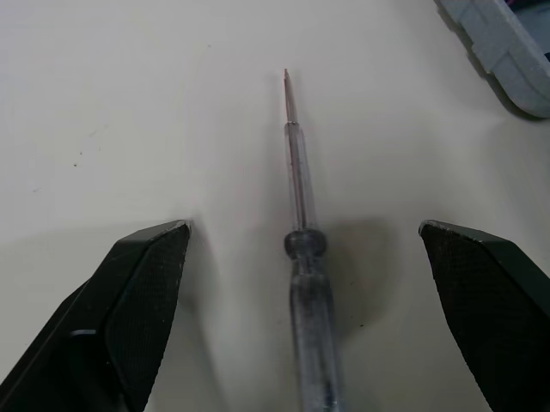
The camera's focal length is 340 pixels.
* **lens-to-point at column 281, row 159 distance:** 11.4 cm
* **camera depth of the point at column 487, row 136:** 12.4 cm
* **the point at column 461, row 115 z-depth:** 12.6 cm
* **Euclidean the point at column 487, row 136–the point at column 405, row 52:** 4.5 cm
